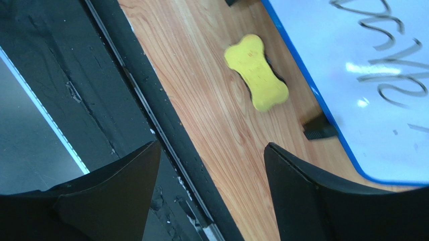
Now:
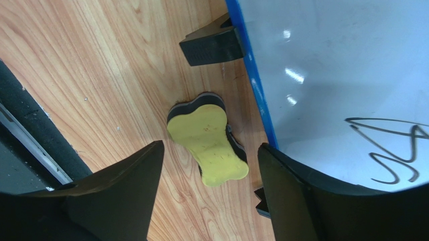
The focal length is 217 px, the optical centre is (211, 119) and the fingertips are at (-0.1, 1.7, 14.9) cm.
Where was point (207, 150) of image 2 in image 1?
[253, 73]
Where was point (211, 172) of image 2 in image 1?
[259, 95]
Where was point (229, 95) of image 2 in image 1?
[261, 35]
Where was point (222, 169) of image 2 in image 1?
[267, 91]
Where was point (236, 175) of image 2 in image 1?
[278, 97]
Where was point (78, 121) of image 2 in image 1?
[170, 72]
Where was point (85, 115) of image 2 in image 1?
[174, 66]
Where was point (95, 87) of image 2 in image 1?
[179, 44]
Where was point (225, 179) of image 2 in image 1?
[271, 103]
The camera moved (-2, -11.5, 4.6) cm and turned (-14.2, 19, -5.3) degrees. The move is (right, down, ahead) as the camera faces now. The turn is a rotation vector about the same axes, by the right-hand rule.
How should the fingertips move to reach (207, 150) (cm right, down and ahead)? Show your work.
Same point in image 1: (253, 73)
Lens distortion: small
Corrected for the turn = (253, 73) rotated by (14.2, -19, 5.3) degrees = (188, 14)
Shift in y = 14 - 150 = -136 px
Pixels from centre = 14 - 119 = -105 px
Depth = (focal length · move down - pixels from centre · move ahead) / shift = (217 · (-11.5) - (-105) · 4.6) / (-136) = (-2495.5 - (-483)) / (-136) = -2012.5 / (-136) = 14.8 cm
Right of the camera = (x - centre x) · depth / focal length = (207 - 211) · 14.8 / 217 = -0.3 cm
Down from the camera = (y - centre y) · depth / focal length = (150 - 119) · 14.8 / 217 = 2.1 cm
From the fingertips = (right, down, depth) - fingertips = (-0.3, 2.1, 14.8) - (-0.1, 1.7, 14.9) = (-0.2, 0.4, -0.1) cm
Would closing now pinch that exact spot? yes
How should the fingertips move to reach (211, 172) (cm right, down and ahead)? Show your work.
Same point in image 1: (259, 95)
Lens distortion: small
Corrected for the turn = (259, 95) rotated by (14.2, -19, 5.3) degrees = (191, 40)
Shift in y = 40 - 172 = -132 px
Pixels from centre = 40 - 119 = -79 px
Depth = (focal length · move down - pixels from centre · move ahead) / shift = (217 · (-11.5) - (-79) · 4.6) / (-132) = (-2495.5 - (-363.4)) / (-132) = -2132.1 / (-132) = 16.2 cm
Right of the camera = (x - centre x) · depth / focal length = (211 - 211) · 16.2 / 217 = 0.0 cm
Down from the camera = (y - centre y) · depth / focal length = (172 - 119) · 16.2 / 217 = 4.0 cm
From the fingertips = (right, down, depth) - fingertips = (0.0, 4.0, 16.2) - (-0.1, 1.7, 14.9) = (0.1, 2.3, 1.3) cm
Would closing now pinch that exact spot? no
